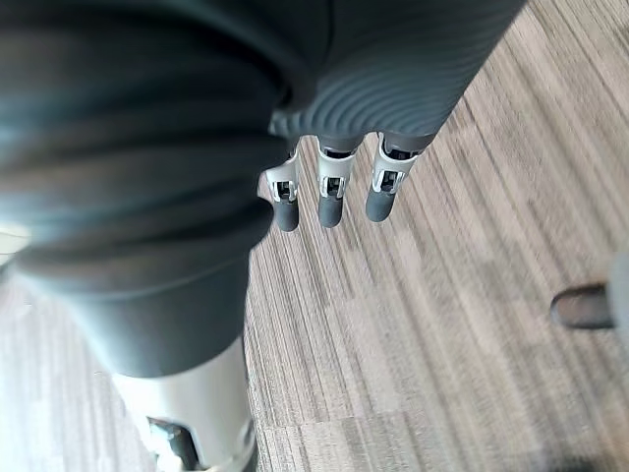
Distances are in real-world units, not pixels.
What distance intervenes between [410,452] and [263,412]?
1.170ft

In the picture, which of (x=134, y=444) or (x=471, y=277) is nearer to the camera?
(x=471, y=277)

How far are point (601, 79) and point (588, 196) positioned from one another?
0.670 ft

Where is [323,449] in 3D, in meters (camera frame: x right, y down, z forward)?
(0.038, 0.453, 0.679)

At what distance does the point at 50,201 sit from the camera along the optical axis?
0.039 meters

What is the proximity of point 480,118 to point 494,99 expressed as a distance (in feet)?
0.134

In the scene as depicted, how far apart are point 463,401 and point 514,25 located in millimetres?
718

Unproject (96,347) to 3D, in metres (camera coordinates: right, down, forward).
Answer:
(-0.038, 0.018, 0.054)

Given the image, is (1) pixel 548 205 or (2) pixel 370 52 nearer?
(2) pixel 370 52

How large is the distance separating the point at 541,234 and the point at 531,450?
0.368 meters

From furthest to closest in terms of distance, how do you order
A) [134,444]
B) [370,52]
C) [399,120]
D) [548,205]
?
[134,444] > [548,205] > [399,120] > [370,52]

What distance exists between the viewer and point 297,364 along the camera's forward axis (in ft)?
2.380

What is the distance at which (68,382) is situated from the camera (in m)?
1.211

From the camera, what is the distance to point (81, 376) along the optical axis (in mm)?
1170

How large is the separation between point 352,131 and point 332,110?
0.038ft

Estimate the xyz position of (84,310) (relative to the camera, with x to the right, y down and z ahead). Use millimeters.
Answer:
(-34, 9, 46)

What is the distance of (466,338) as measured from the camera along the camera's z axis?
559 mm

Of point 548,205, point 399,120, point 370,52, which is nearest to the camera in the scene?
point 370,52

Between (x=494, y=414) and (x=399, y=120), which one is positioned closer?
(x=399, y=120)

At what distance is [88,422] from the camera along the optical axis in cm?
111.9

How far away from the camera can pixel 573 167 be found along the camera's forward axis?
0.506 meters

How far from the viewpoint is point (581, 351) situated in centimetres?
48.2

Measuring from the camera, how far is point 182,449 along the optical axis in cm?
6.6
